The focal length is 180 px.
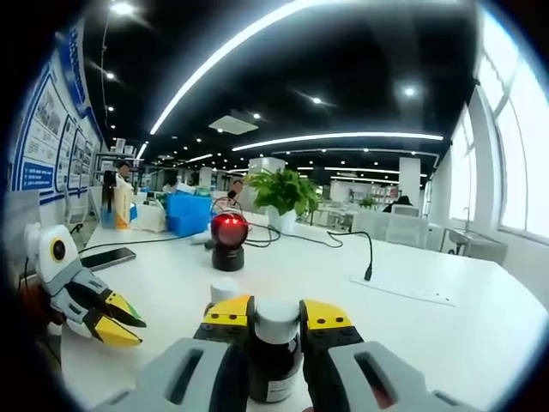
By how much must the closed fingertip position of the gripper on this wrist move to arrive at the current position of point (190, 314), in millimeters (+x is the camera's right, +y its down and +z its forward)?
(-153, 100, 88)

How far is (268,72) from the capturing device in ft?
7.32

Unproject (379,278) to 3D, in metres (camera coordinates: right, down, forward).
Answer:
(0.252, 0.175, 0.407)

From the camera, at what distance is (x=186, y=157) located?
5211 mm

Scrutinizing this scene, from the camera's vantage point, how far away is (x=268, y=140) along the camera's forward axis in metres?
4.72

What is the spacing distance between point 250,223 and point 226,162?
4.69m

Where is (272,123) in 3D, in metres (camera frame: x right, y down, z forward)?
(-0.264, -2.081, 3.895)

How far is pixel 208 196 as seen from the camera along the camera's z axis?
645 mm

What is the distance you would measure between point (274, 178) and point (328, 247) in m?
0.39

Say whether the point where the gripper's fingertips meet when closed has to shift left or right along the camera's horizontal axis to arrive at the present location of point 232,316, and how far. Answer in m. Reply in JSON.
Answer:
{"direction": "left", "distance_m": 0.038}

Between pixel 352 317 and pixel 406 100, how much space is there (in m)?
3.42

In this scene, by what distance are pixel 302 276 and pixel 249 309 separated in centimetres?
34.3

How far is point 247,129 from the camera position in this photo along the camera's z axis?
4055mm

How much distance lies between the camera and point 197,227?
0.62 metres

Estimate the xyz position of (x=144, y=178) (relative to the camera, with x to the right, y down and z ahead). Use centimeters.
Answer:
(-494.9, -120.2, 498.2)

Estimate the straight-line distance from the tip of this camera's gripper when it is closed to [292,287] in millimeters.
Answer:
254

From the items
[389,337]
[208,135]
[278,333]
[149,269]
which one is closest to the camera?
[278,333]

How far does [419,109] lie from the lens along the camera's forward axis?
2191mm

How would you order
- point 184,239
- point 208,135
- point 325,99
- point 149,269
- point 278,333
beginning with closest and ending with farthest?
point 278,333 < point 149,269 < point 184,239 < point 325,99 < point 208,135

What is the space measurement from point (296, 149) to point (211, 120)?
2484mm

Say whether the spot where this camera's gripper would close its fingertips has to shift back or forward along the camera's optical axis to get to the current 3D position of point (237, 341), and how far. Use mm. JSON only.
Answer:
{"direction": "back", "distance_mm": 67}

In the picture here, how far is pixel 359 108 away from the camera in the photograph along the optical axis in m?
2.79

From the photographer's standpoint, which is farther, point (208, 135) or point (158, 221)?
point (208, 135)

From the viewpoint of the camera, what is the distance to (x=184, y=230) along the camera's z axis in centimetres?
58.5

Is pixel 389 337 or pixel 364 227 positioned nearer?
pixel 389 337

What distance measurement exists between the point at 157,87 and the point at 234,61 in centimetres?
170.1
